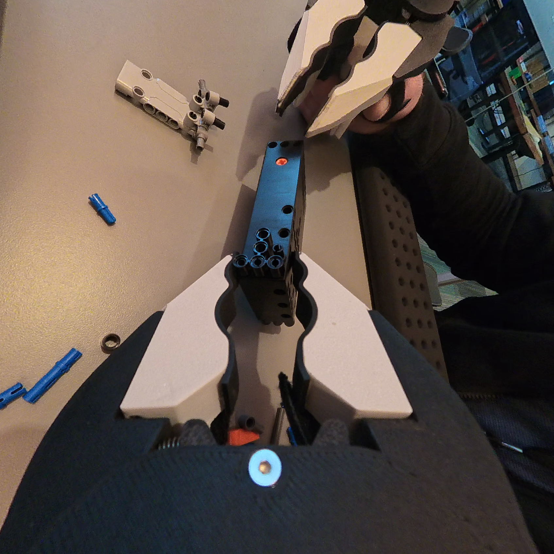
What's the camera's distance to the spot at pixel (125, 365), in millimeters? Maybe 71 mm.
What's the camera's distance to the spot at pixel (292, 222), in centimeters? Its depth is about 14.3 cm.
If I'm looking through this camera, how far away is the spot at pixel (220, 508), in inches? 1.7 in from the camera.
